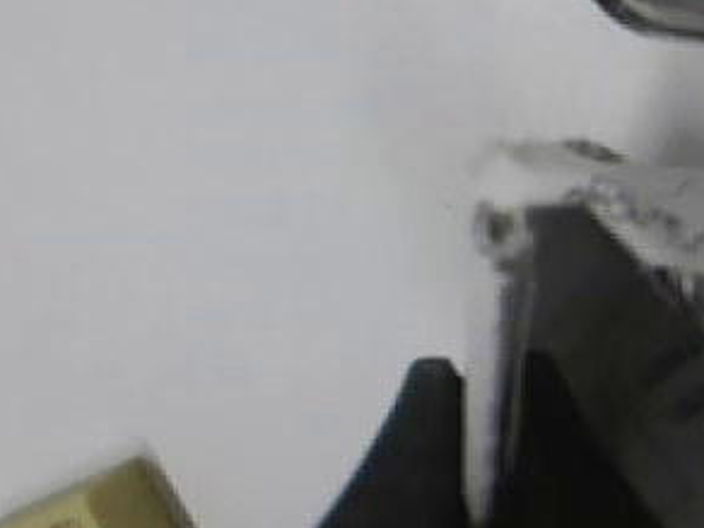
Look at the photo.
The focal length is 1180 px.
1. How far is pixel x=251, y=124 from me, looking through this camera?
14.6 centimeters
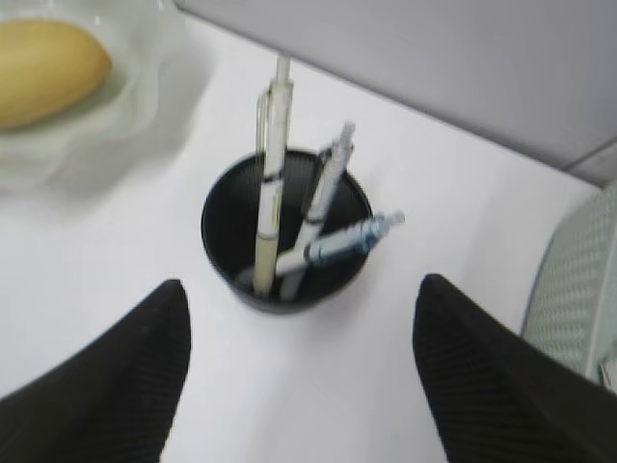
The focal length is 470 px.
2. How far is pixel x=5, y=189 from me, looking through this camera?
31.4 centimeters
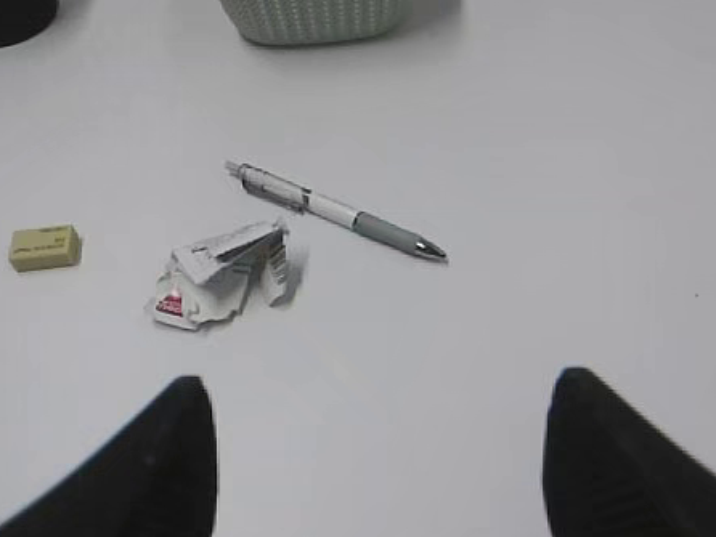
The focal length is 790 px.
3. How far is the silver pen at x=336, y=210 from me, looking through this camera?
43.9 centimeters
